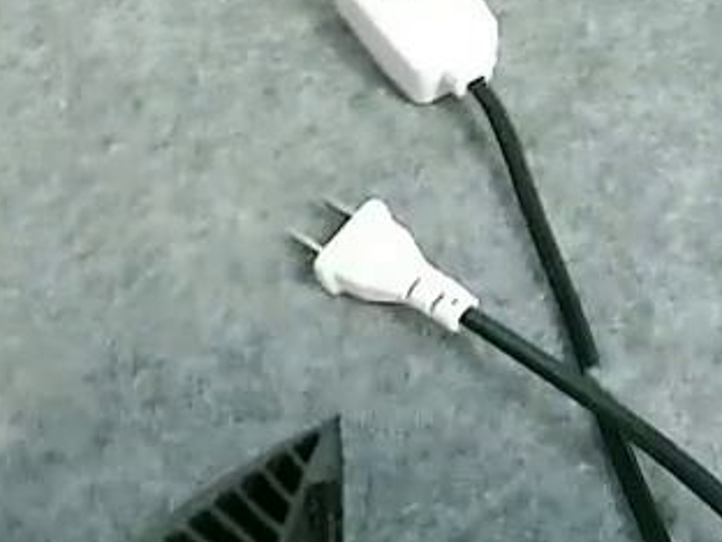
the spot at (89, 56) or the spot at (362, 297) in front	The spot at (362, 297).
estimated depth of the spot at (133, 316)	26 cm.
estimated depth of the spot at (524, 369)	24 cm.
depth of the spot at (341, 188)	28 cm.
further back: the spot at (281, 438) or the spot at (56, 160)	The spot at (56, 160).
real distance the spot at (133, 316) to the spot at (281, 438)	5 cm.
